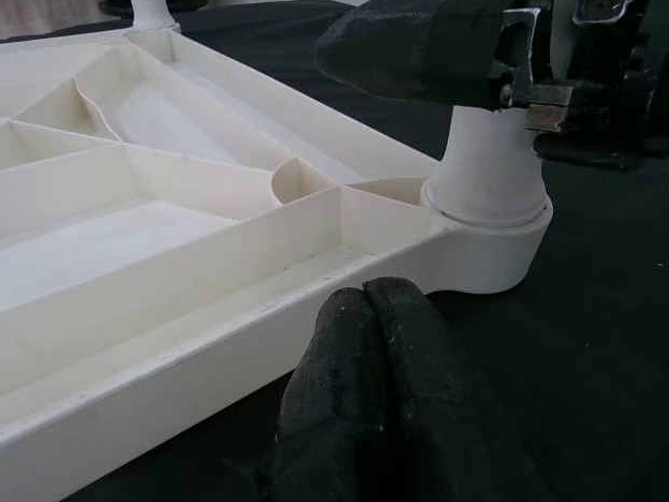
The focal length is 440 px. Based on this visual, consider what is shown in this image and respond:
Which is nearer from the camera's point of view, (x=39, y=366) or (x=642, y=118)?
(x=642, y=118)

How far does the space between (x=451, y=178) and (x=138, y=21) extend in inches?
18.42

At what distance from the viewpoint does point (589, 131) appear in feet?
0.40

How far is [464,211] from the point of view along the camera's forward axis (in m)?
0.19

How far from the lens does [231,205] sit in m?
0.25

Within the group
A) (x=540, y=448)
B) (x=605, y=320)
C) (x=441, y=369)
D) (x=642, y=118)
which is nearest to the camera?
(x=441, y=369)

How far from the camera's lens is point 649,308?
0.19 m

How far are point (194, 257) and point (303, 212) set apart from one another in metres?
0.06

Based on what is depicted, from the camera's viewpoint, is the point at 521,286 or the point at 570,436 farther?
the point at 521,286

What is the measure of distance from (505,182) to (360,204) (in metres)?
0.07

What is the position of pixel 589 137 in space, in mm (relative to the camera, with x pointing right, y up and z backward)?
(72, 32, -122)

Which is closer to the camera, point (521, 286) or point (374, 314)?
point (374, 314)

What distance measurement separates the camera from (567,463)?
0.456 feet

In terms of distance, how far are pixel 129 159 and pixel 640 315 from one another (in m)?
0.28

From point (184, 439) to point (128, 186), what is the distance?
0.17 metres

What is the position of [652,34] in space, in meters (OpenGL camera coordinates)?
(0.077, 0.052, -0.105)

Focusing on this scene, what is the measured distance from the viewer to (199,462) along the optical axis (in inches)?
5.58

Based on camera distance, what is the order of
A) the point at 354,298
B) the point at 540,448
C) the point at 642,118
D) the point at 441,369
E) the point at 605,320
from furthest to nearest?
the point at 605,320 > the point at 540,448 > the point at 642,118 > the point at 354,298 > the point at 441,369

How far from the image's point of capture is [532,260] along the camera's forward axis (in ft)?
0.68

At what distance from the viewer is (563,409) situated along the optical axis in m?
0.15

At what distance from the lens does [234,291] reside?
0.670 ft

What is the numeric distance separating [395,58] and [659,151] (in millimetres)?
77

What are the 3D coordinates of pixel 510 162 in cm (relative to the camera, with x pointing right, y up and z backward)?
(7.2, 3.6, -17.6)
